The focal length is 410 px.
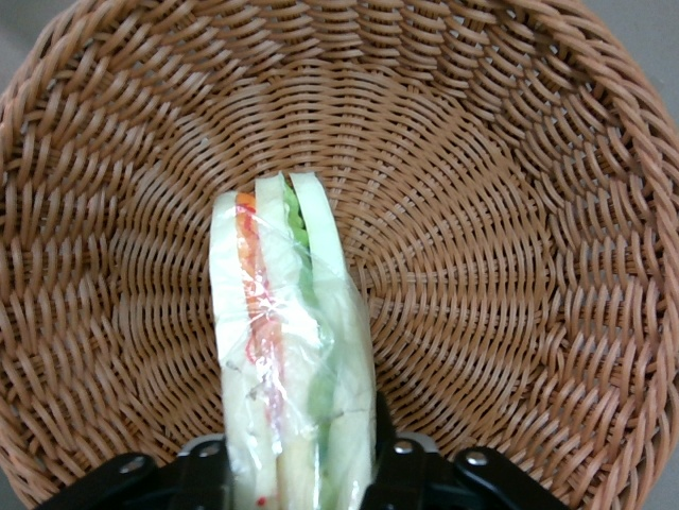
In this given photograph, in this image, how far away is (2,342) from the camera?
17.0cm

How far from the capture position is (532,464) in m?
0.184

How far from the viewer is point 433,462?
0.373 ft

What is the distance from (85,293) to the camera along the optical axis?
0.197 meters

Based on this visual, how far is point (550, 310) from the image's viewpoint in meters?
0.199

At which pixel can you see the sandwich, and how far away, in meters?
[281,351], 0.132 meters

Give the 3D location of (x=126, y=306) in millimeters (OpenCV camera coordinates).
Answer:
(-109, 23, 206)

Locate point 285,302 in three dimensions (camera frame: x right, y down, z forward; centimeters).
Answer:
(-1.9, 1.4, 13.9)

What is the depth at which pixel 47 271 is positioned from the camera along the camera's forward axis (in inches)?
7.20

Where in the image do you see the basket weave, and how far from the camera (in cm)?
(509, 213), 19.7 cm

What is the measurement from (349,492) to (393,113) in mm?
160

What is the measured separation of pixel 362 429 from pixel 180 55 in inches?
6.62

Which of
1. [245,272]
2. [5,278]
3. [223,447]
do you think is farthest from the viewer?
[5,278]

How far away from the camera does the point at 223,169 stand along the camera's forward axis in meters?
0.201

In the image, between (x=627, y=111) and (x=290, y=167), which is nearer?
(x=627, y=111)

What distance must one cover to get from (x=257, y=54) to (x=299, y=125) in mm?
36

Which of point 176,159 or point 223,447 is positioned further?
point 176,159

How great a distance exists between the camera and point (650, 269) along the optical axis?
161mm

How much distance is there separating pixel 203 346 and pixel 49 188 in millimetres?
97
